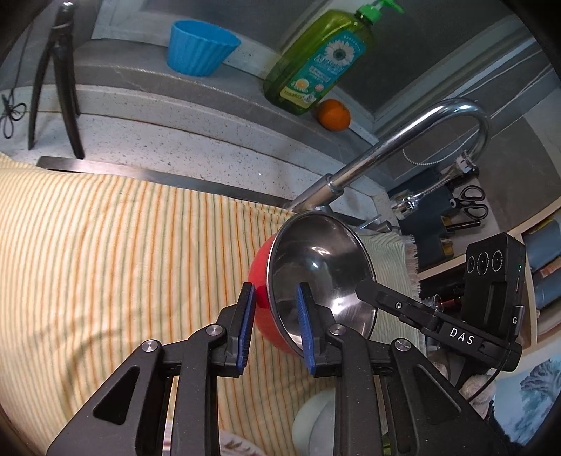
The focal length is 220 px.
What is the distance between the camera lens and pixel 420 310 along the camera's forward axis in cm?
10.9

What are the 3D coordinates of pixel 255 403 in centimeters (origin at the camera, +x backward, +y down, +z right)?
(-16.5, 17.3, -2.2)

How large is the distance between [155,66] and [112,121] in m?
0.102

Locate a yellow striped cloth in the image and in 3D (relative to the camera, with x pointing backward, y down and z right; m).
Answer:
(105, 263), at (-0.143, 0.028, -0.151)

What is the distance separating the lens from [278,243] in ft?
0.431

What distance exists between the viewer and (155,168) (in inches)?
9.44

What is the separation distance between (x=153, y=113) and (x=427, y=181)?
62.9 cm

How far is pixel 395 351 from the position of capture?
6.1cm

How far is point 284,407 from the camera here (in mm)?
178

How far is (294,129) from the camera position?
34.0 centimetres

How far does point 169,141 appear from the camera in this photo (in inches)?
10.55

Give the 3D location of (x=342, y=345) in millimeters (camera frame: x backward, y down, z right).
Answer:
(-69, 42, 24)

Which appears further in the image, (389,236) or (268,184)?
(389,236)

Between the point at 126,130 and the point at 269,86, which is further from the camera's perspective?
the point at 269,86

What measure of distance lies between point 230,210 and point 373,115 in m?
0.515

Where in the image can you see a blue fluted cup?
(199, 48)

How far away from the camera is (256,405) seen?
6.47 inches

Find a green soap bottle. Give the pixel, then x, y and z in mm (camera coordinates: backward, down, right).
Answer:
(315, 59), at (-229, -245, 55)

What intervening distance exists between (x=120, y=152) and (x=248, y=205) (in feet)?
0.635

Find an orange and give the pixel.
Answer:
[334,114]

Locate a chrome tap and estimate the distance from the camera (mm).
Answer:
[392, 142], 196 mm

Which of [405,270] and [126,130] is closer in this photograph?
[126,130]
